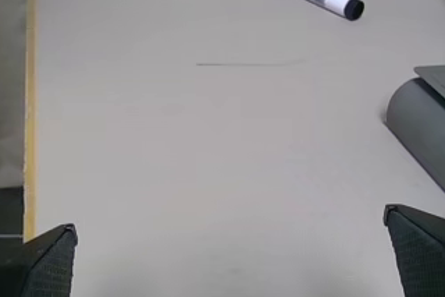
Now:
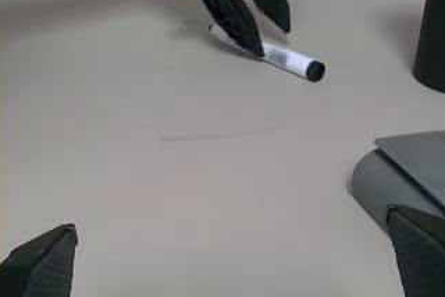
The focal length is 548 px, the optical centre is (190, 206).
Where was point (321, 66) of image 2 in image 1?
[360, 4]
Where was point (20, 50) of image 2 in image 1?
out of view
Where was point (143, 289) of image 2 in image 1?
[181, 195]
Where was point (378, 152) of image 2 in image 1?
[418, 80]
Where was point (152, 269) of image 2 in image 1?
[190, 179]
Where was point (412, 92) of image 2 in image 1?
out of view
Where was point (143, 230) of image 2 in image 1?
[182, 144]
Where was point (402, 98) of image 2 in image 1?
[444, 39]
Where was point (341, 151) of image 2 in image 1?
[379, 84]
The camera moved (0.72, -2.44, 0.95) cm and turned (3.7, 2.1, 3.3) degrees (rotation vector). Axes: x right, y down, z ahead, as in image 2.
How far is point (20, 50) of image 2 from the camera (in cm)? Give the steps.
In image 1: out of view, so can't triangulate
Depth ≈ 43.9 cm
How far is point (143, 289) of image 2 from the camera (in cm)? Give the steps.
In image 1: (181, 195)
Lens distortion: small
With the camera's turn undone = (181, 195) rotated by (-3.7, -2.1, -3.3) degrees = (161, 232)
Disparity in y = 232 - 289 = -57 px
Pixels from centre = 232 - 206 = 26 px
Depth = (focal length * move down - pixels from centre * move ahead) / disparity = (548 * (-2.44) - 26 * 0.95) / (-57) = (-1337.12 - 24.7) / (-57) = -1361.82 / (-57) = 23.9 cm
